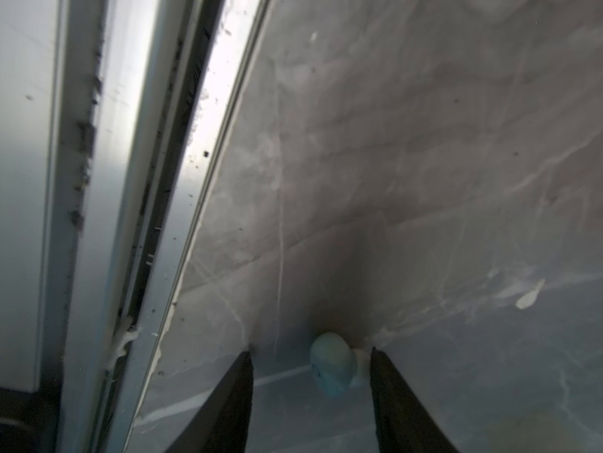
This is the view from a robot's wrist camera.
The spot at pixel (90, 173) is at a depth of 7 cm.
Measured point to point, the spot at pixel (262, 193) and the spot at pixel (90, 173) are 5 cm apart.
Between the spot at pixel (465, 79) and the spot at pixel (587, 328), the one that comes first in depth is the spot at pixel (465, 79).
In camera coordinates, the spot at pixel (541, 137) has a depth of 7 cm.
